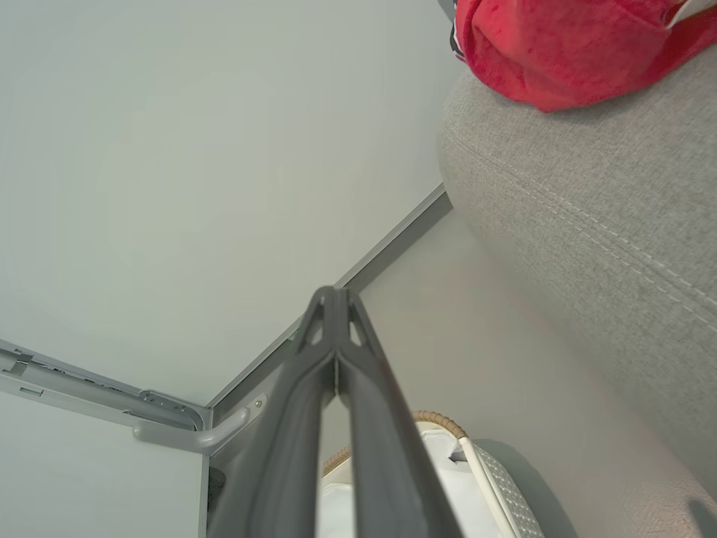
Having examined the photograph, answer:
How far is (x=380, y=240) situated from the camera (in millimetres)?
763

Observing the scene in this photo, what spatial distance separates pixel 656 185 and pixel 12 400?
0.89 m

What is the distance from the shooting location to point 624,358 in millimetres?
211

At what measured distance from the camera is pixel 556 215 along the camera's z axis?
0.754 ft

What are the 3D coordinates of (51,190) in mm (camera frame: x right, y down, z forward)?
(-488, -126, 531)

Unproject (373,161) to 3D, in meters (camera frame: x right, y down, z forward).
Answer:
(0.026, -0.192, 0.662)

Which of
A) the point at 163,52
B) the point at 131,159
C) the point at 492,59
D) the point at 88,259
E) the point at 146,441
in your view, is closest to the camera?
the point at 492,59

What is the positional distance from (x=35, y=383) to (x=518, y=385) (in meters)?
0.86

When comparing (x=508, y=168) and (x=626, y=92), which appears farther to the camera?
(x=508, y=168)

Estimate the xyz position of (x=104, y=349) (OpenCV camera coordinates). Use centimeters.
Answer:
(-54.1, 17.3, 73.0)

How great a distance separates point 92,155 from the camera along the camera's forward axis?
0.52 m

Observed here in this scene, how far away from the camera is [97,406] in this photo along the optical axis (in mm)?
683

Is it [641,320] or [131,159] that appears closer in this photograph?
[641,320]

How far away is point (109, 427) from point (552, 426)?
0.77m

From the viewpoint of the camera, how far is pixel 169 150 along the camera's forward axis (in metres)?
0.56

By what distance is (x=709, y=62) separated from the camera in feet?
0.57

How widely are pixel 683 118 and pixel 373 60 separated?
1.588 ft

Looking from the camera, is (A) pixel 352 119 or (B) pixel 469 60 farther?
(A) pixel 352 119

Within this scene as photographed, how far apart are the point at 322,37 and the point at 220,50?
149 mm

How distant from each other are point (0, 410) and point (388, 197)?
2.563 ft

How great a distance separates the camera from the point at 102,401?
2.404 feet

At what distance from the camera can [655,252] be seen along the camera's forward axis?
177mm

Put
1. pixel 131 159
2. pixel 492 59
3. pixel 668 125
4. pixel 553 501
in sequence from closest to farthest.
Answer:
pixel 668 125, pixel 492 59, pixel 553 501, pixel 131 159
